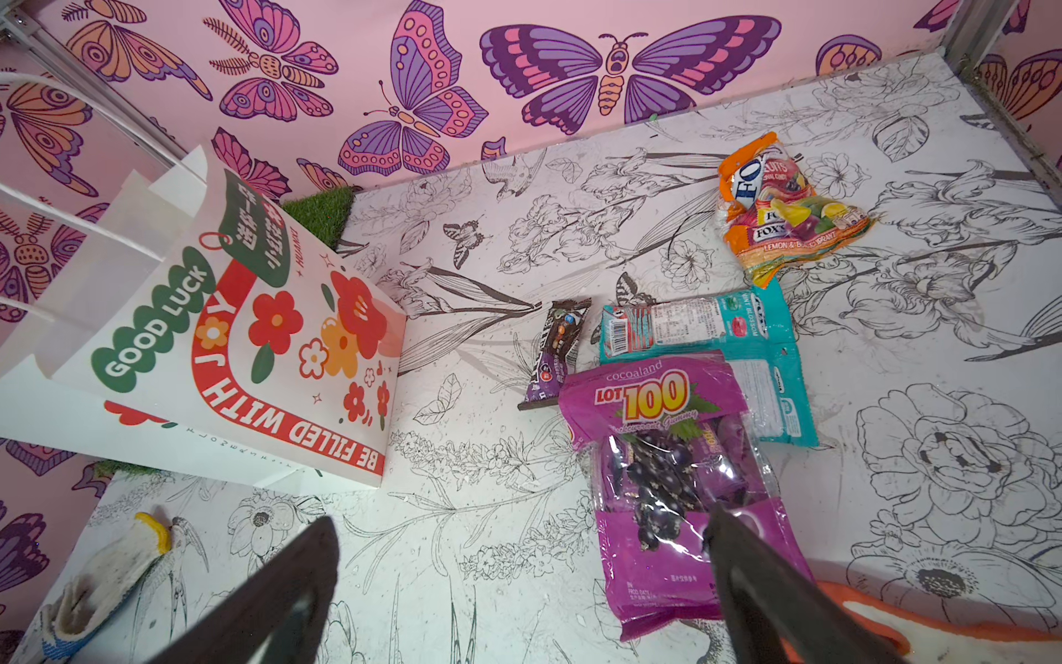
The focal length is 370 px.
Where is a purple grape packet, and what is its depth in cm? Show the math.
Location: (658, 413)
Edge pixels: (595, 507), (765, 466)
Span in pixels = √((765 - 595)² + (507 - 466)²) = 175 px
True span ≈ 11.9 cm
Depth = focal length × true span / span in pixels = 370 × 11.9 / 175 = 25.2 cm
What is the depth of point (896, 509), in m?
0.27
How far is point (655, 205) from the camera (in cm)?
46.4
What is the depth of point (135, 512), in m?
0.47
